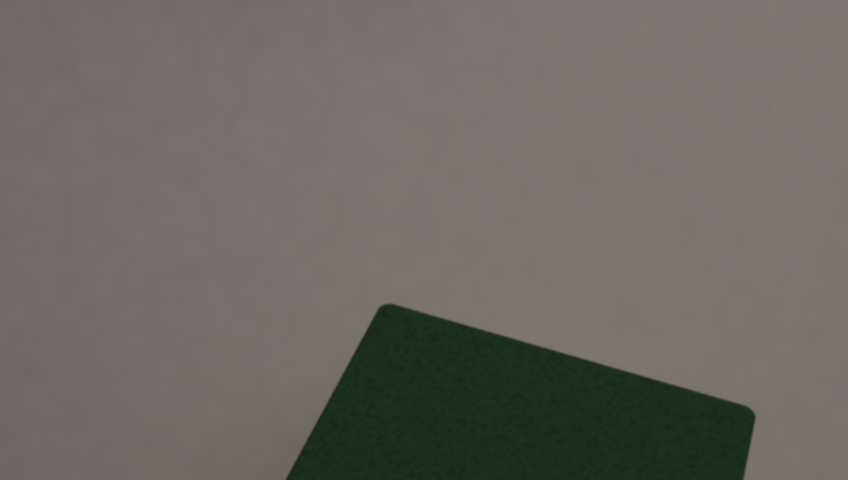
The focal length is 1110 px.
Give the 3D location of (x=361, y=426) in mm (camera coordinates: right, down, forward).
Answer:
(-14, 42, 250)

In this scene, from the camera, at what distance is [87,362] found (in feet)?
1.019

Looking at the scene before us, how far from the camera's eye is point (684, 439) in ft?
0.816

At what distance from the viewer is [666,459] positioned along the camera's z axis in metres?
0.245

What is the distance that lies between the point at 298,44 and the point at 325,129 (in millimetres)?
53

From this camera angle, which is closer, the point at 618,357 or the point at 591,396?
the point at 591,396

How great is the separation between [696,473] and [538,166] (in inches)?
5.99

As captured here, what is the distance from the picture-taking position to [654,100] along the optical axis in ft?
1.310

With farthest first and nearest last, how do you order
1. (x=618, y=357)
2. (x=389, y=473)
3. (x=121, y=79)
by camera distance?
(x=121, y=79), (x=618, y=357), (x=389, y=473)

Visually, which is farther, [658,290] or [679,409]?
[658,290]

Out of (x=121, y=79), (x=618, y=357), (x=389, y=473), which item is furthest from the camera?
(x=121, y=79)

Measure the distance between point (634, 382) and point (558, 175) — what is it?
12.3cm

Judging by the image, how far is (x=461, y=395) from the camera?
257 millimetres

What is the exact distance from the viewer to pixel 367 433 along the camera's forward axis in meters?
0.249

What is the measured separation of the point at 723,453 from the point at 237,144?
0.203m

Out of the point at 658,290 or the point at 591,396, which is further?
the point at 658,290

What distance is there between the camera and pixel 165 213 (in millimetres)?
354

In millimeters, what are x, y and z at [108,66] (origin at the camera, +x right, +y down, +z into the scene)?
(-117, -64, 410)

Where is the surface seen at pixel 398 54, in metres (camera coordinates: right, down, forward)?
(-0.010, -0.070, 0.418)

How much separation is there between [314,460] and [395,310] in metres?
0.047

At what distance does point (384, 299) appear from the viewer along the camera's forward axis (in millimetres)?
329

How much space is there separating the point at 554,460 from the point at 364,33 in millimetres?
229

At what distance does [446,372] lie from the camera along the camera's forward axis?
26.2 centimetres
